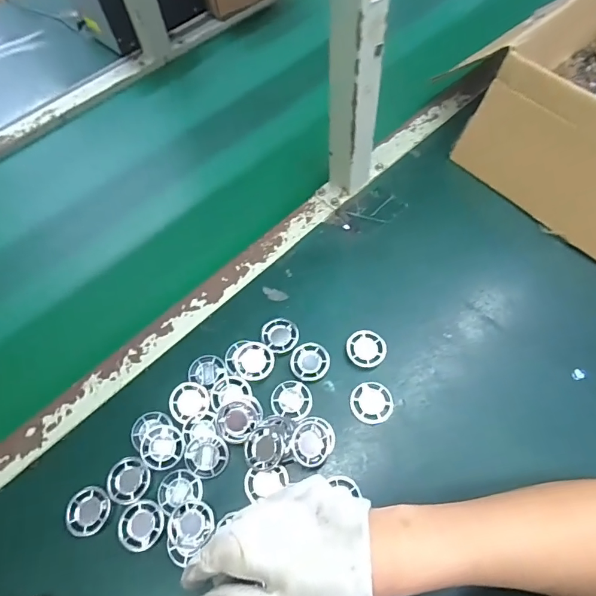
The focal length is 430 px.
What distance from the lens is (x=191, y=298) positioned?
50.5 cm

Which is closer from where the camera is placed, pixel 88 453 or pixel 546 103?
pixel 88 453

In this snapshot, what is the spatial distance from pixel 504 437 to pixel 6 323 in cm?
56.9

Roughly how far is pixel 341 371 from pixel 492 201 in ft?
0.954

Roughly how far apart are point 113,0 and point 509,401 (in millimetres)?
783

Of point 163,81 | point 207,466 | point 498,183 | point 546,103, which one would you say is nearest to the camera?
point 207,466

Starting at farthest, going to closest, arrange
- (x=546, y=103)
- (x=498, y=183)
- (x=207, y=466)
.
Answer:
1. (x=498, y=183)
2. (x=546, y=103)
3. (x=207, y=466)

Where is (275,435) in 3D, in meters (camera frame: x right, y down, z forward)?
(-0.020, 0.125, 0.395)

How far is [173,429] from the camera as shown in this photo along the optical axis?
1.358 ft

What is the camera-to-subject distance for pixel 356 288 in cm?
50.2

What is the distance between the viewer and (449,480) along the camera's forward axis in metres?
0.402

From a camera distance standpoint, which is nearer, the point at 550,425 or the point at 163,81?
the point at 550,425

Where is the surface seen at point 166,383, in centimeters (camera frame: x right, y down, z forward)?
(-13.4, 8.7, 44.2)

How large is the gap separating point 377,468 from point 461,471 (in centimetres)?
7.8

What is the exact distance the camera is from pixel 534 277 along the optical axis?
47.8 cm

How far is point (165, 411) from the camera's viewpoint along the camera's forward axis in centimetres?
42.6

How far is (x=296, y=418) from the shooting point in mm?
419

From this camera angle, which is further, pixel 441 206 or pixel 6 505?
pixel 441 206

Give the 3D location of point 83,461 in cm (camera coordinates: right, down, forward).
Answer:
(-20.4, 15.5, 41.4)

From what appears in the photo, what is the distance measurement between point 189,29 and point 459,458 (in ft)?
2.634

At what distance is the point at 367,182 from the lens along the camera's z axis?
56.5cm

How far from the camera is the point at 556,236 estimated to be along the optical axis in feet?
1.686

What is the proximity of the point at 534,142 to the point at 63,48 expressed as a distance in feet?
3.228
